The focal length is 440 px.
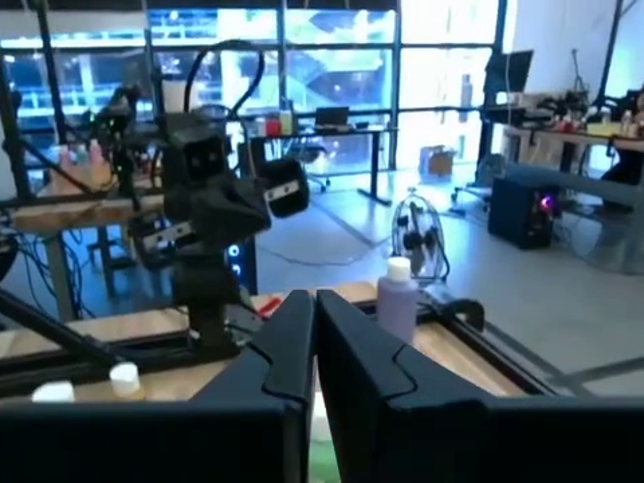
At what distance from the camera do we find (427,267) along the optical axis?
273.2 centimetres

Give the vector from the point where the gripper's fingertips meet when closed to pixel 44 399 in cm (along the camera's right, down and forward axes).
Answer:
(-19.9, 9.6, 18.5)

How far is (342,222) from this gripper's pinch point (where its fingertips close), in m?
3.835

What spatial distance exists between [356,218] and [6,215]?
9.736 ft

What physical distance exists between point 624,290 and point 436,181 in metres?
2.641

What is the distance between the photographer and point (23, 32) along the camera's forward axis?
3.653 m

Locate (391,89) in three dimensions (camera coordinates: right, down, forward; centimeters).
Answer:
(75.2, -168.6, 488.5)

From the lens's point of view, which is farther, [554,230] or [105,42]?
[105,42]

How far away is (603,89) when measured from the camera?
3692 mm

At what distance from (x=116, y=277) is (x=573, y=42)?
15.556 feet

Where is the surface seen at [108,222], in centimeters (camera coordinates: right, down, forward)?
(-73.5, -6.7, 143.0)

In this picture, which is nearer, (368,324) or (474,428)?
(474,428)

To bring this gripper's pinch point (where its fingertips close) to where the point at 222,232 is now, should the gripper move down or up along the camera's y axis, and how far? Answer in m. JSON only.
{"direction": "up", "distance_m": 0.025}

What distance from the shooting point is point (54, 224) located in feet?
4.521

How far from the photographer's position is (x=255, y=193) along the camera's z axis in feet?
1.327

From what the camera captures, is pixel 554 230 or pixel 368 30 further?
pixel 368 30

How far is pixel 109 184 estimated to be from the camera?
5.077ft

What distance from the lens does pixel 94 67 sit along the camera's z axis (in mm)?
3731

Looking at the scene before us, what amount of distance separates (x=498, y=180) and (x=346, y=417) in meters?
3.701

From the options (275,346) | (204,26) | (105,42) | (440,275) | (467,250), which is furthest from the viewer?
(204,26)

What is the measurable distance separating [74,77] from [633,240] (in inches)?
178.66

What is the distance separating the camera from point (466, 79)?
5.079 meters

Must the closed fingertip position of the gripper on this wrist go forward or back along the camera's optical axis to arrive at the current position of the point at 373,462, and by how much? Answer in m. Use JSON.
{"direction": "back", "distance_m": 0.043}

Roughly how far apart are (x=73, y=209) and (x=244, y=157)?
295.1 centimetres

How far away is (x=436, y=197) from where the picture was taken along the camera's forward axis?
4550 millimetres

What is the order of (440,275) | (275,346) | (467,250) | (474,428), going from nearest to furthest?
(474,428) < (275,346) < (440,275) < (467,250)

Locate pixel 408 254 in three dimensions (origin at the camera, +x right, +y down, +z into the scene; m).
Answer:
(0.495, 0.072, 2.594)
